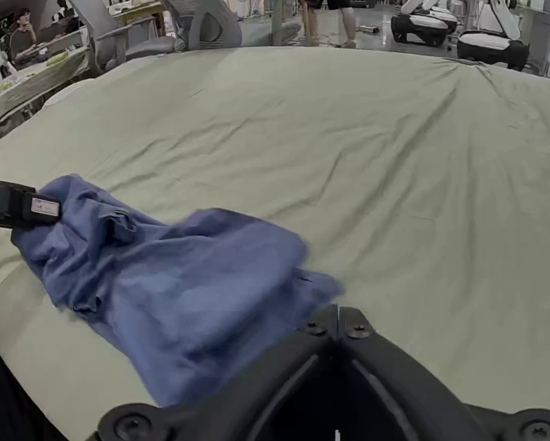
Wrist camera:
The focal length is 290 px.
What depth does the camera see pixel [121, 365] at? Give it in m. 0.226
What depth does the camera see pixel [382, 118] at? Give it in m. 0.469
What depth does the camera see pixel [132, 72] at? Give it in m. 1.034
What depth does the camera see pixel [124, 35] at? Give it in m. 1.445
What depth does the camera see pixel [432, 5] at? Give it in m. 2.503
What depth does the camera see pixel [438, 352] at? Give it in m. 0.197
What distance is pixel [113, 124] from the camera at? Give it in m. 0.622
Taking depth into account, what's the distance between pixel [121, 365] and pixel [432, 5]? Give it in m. 4.027
